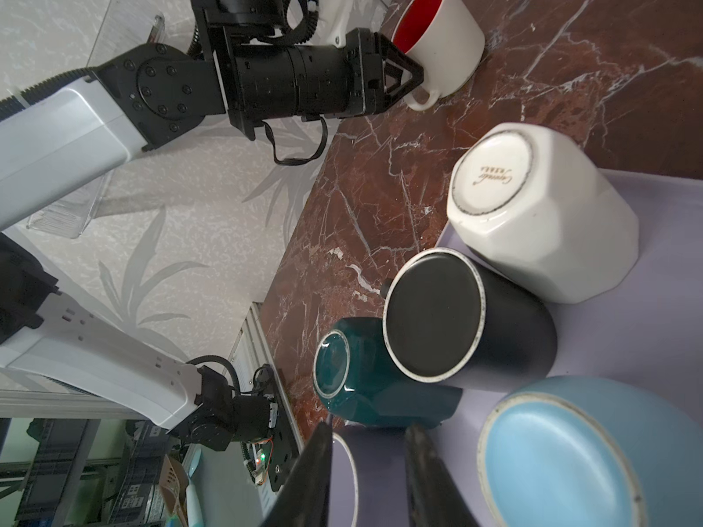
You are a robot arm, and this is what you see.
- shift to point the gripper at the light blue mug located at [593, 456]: 79 millimetres right, 13 millimetres down
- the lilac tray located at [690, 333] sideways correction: 180 millimetres right
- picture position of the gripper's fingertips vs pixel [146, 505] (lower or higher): higher
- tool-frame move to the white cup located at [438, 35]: 83 millimetres right, 150 millimetres up, 324 millimetres forward
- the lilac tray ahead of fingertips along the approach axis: 66 millimetres
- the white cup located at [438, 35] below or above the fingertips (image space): above
